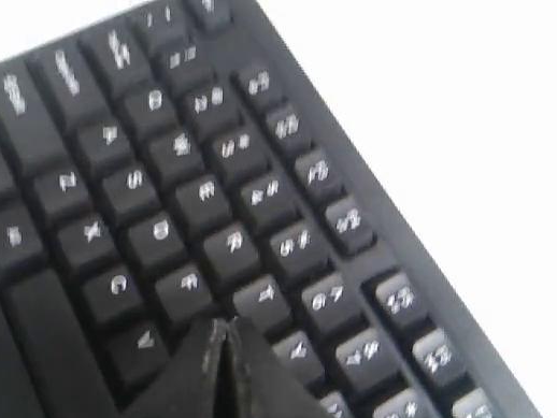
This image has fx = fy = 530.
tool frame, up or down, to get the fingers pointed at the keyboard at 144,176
up
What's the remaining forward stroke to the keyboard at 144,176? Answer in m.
0.066 m
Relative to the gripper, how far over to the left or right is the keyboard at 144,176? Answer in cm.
left by 2.4 cm
